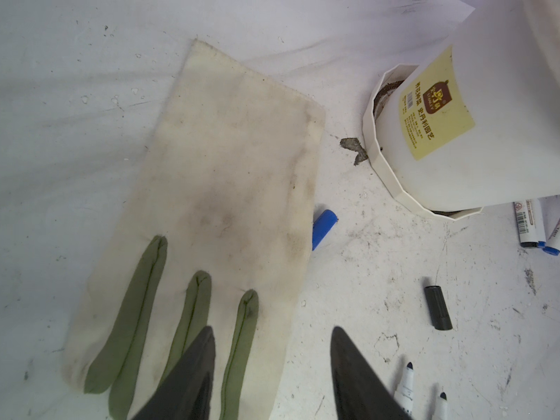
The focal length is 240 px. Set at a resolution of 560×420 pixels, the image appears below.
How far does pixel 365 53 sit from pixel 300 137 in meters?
0.149

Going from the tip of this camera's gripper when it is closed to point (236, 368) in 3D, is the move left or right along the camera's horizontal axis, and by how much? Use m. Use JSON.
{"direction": "left", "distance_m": 0.025}

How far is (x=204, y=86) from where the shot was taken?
0.624 feet

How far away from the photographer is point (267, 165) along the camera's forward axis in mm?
189

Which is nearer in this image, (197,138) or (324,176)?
(197,138)

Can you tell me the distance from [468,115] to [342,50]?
0.158 m

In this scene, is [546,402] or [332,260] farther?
[546,402]

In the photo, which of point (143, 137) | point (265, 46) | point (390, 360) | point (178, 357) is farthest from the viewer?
point (265, 46)

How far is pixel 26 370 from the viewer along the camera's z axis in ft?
0.424

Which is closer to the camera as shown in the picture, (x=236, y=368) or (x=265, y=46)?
(x=236, y=368)

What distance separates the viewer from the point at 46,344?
0.440 ft

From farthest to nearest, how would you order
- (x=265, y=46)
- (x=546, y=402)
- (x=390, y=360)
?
(x=546, y=402)
(x=265, y=46)
(x=390, y=360)

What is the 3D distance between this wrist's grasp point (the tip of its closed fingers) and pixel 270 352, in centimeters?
7.7

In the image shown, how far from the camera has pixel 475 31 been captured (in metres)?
0.147

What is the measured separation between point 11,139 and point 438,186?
30.9 centimetres

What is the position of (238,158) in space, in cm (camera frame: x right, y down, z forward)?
(-3.3, -3.8, 18.5)

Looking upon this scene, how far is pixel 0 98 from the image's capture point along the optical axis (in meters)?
0.150

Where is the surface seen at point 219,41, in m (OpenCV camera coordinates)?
(-0.055, -0.144, 0.212)

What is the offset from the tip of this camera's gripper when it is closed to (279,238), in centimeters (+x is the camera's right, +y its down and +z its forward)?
(0.2, -3.0, 7.8)

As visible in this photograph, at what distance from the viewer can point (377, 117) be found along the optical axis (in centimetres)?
24.1

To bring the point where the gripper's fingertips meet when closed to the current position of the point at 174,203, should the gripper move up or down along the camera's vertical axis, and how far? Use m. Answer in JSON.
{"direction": "up", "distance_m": 0.054}

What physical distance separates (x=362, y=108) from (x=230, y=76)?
5.47 inches

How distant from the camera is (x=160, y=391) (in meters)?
0.064

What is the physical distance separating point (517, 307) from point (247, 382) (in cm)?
29.9

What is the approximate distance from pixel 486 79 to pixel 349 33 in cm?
17.8

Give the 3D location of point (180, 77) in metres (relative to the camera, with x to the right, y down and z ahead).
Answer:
(-0.080, -0.099, 0.186)

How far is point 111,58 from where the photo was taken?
0.178m
